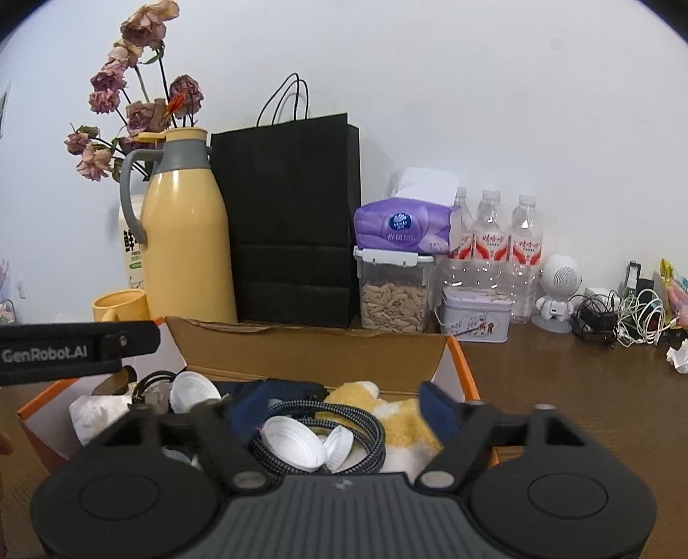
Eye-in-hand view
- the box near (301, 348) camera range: 324 mm
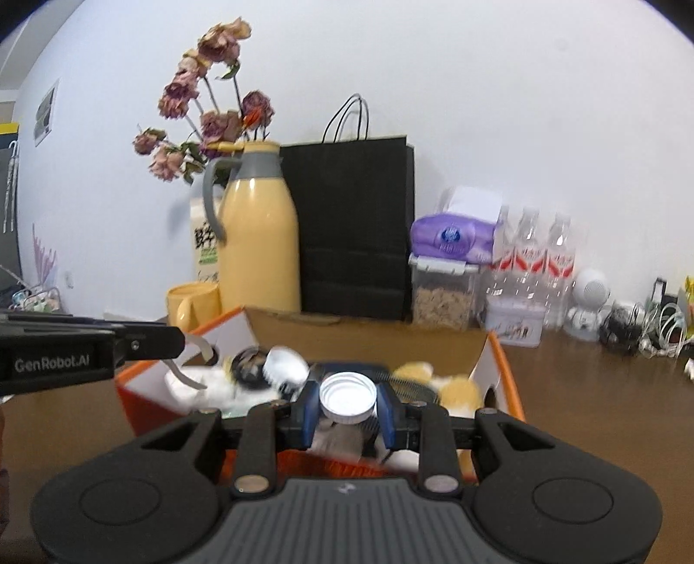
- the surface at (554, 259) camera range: 496 mm
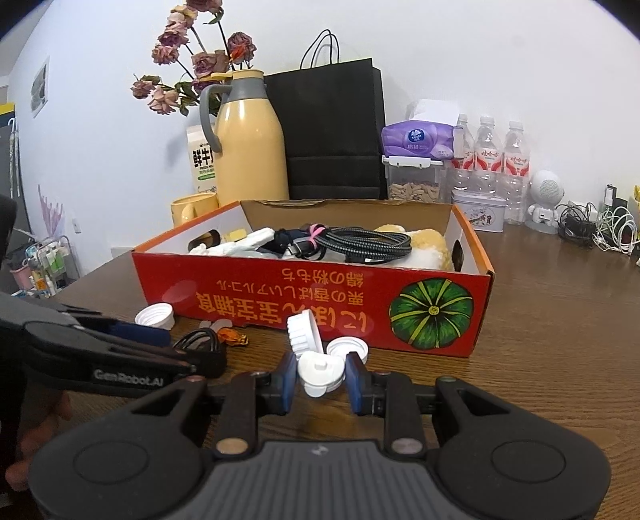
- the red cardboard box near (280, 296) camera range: 226 mm
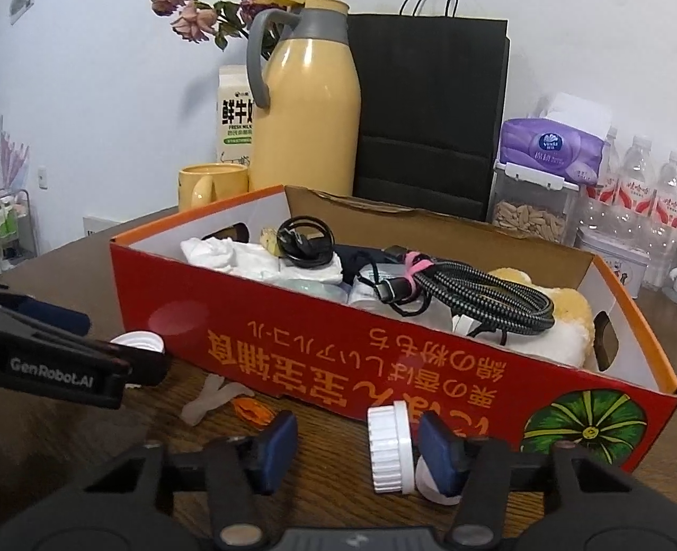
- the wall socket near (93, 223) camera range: 1135 mm
